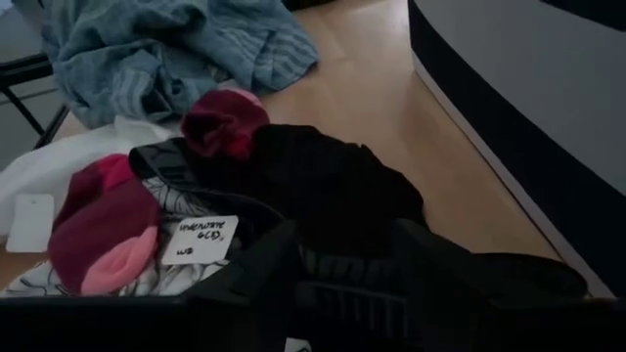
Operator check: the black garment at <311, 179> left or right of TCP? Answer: Left, as far as I can tell.
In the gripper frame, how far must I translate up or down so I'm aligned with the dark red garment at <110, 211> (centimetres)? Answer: It's 4.9cm down.
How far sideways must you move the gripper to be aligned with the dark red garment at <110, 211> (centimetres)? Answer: Best guess: 16.0cm to the left.
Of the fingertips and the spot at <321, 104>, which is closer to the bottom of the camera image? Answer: The fingertips are nearer the bottom of the camera image than the spot at <321, 104>.
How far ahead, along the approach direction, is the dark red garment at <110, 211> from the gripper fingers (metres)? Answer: 0.112m more.
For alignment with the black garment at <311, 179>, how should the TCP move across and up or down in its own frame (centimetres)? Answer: You'd move 1.2cm to the left and 2.4cm down.
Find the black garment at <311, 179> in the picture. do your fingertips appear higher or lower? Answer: In the picture, the fingertips appear lower than the black garment at <311, 179>.
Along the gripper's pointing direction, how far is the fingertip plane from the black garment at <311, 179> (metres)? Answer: Close to 0.113m.
